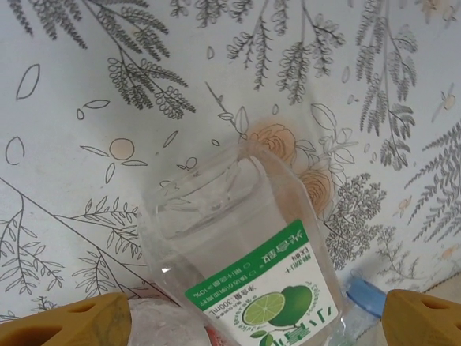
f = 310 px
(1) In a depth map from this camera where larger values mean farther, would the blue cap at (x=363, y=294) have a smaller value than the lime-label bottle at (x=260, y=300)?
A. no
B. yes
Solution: A
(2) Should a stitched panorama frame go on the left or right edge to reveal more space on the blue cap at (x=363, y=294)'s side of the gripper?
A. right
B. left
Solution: A
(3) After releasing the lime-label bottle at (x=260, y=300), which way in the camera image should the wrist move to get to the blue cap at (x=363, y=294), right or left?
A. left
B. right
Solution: B
